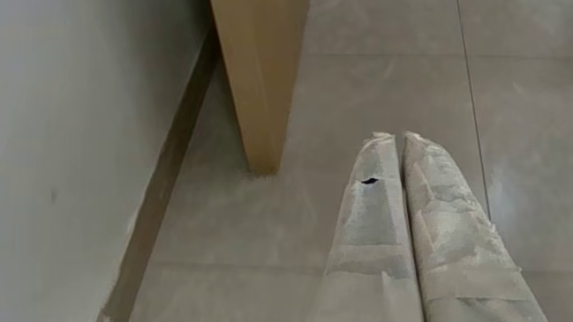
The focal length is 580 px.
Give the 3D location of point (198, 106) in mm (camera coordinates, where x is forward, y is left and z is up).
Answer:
(1296, 189, 118)

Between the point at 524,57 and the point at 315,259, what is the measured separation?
73.9cm

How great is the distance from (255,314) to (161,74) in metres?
0.49

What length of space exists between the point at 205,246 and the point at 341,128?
15.05 inches

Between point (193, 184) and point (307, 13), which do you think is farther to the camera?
point (307, 13)

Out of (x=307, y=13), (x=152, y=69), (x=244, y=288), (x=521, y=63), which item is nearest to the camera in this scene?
(x=244, y=288)

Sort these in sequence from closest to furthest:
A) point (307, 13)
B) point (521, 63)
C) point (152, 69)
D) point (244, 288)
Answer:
point (244, 288) → point (152, 69) → point (521, 63) → point (307, 13)

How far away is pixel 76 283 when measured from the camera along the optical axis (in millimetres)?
792

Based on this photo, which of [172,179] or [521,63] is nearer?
[172,179]

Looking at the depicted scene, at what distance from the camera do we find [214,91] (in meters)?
1.34

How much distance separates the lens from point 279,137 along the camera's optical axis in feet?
3.74

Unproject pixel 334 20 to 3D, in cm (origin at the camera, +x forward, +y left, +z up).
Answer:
(150.2, -12.6, 36.2)

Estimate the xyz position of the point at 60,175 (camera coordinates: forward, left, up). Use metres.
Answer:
(0.760, 0.282, -0.019)

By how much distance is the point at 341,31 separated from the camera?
146.6 cm

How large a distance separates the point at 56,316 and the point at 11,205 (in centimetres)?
16.6

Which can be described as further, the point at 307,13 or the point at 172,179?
the point at 307,13

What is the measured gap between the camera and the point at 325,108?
1262 mm

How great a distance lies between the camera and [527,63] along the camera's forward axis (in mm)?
1301

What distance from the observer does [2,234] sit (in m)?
0.65

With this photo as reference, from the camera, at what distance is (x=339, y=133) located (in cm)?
120.3

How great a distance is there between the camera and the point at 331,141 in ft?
3.90

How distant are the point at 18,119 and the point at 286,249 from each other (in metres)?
0.49

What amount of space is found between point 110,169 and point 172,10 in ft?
1.38
